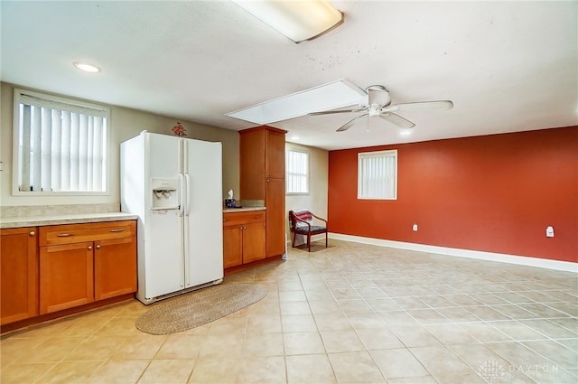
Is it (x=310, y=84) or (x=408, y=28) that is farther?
(x=310, y=84)

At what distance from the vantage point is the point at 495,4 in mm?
1475

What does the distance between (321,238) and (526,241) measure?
3830 millimetres

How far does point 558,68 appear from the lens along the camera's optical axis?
2.20 m

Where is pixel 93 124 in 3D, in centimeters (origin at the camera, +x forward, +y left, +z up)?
(306, 234, 81)

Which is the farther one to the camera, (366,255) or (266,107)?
(366,255)

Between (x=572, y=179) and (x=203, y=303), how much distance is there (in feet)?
18.7

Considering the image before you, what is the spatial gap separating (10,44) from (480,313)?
4635mm

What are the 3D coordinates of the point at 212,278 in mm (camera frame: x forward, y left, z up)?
(3264, 973, -1105)

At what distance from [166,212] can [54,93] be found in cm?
176

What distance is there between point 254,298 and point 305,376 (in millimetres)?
1312

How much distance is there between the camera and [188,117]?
3725 millimetres

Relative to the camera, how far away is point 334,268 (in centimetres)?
404

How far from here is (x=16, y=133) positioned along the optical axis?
2.56 meters

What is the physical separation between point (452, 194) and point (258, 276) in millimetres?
4018

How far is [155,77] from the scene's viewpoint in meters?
2.41

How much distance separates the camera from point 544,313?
2.60 meters

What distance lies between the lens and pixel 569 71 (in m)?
2.26

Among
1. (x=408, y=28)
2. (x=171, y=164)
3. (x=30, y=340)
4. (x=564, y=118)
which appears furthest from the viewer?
(x=564, y=118)

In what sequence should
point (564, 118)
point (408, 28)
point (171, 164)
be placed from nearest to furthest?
point (408, 28) < point (171, 164) < point (564, 118)

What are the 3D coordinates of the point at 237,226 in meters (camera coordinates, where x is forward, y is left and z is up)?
(3.81, 0.76, -0.51)

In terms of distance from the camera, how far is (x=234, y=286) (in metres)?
3.26
